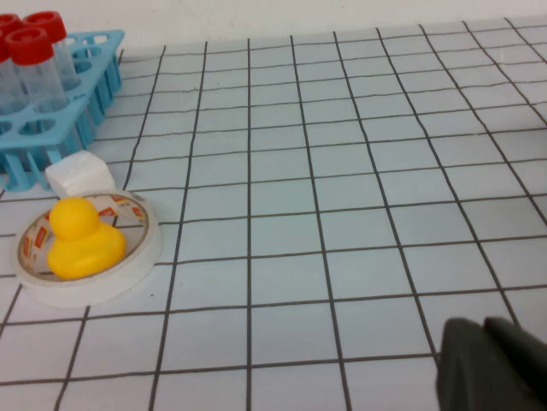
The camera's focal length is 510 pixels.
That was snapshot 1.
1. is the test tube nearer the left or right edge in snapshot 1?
left
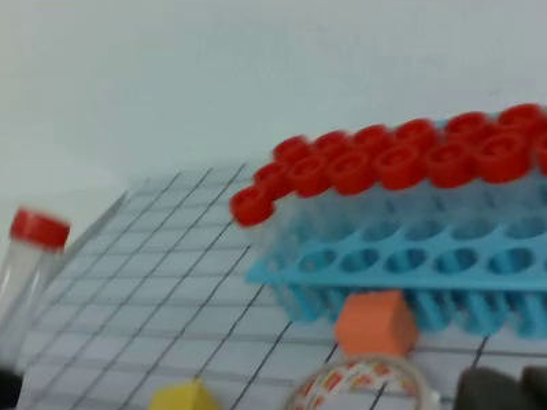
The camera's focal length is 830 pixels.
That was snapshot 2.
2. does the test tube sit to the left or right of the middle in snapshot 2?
right
